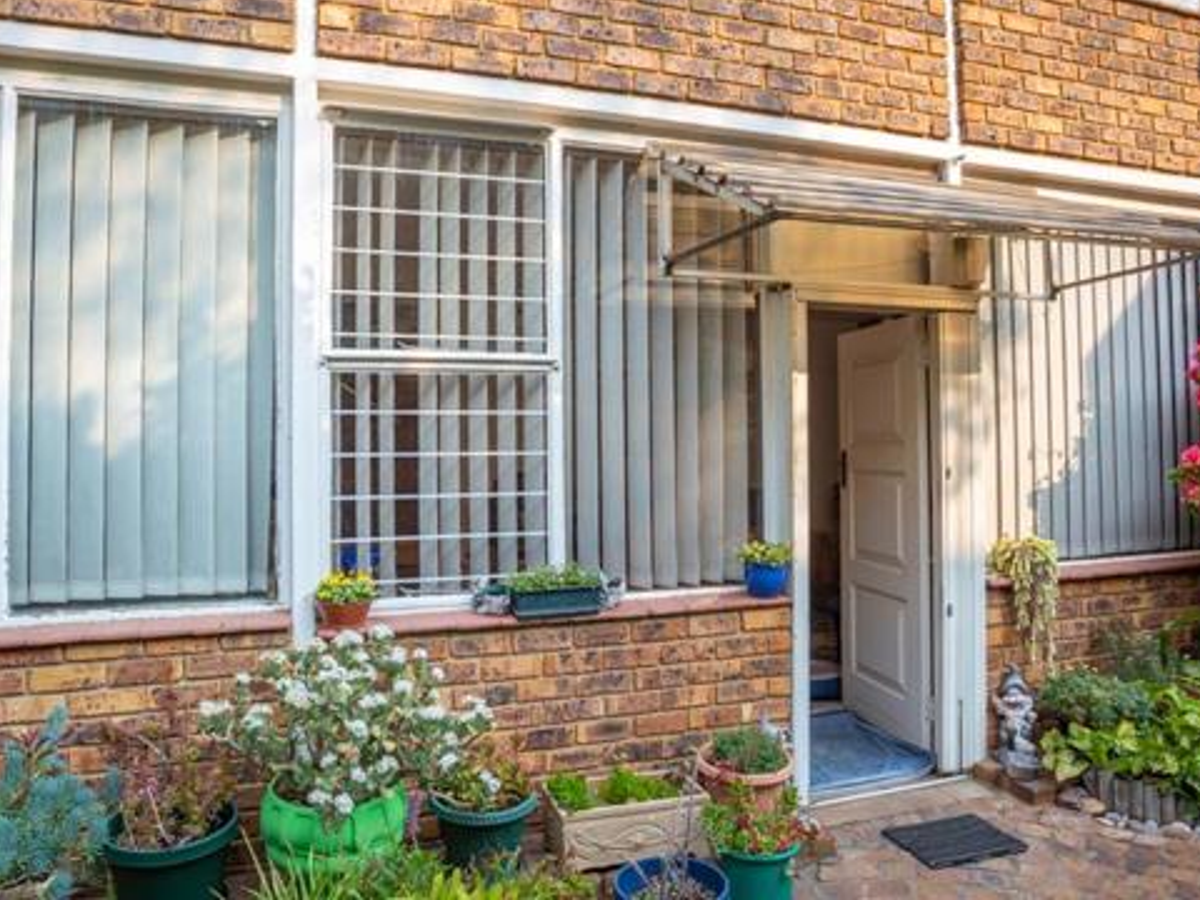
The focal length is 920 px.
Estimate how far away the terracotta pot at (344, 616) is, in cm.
359.2
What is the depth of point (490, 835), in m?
3.339
